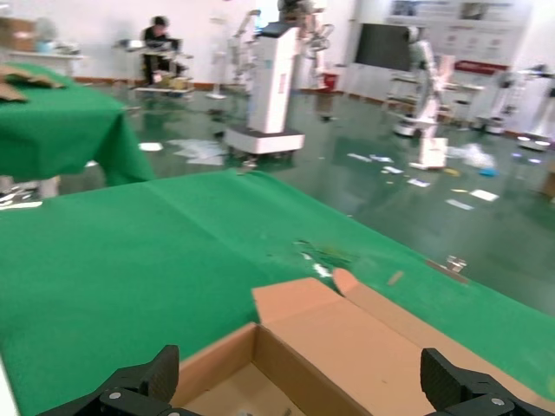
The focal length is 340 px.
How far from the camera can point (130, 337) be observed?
0.364 metres

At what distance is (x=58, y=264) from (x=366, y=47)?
6.089 meters

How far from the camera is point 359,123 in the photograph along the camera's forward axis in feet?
16.027

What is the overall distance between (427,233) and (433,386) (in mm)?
2269

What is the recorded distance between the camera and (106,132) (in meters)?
1.201

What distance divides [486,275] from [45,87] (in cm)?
226.9

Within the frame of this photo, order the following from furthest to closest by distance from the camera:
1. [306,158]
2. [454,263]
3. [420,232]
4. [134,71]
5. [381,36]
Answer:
[381,36]
[134,71]
[306,158]
[420,232]
[454,263]

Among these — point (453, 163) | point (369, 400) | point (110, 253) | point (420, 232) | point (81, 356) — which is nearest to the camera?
point (369, 400)

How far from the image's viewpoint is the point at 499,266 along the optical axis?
1.962 meters

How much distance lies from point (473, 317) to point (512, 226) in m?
2.497

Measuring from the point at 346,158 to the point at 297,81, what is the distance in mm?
2436

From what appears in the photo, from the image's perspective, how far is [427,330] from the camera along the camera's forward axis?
0.443 m

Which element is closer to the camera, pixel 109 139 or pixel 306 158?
pixel 109 139

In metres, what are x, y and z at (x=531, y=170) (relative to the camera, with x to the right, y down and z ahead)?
(2.971, -0.471, 3.963)

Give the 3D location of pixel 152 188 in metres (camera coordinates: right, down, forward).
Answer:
(-0.258, -0.044, 0.688)

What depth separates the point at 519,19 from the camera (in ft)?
15.896

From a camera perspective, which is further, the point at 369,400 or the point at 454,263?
the point at 454,263

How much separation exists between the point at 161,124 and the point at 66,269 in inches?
130.38

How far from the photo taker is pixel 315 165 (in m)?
3.104

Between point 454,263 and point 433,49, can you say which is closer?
point 454,263

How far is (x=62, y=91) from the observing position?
129.3cm

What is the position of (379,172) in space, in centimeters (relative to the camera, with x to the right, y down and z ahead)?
(93.0, -34.7, 316.0)

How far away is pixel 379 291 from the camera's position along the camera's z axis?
50.6cm
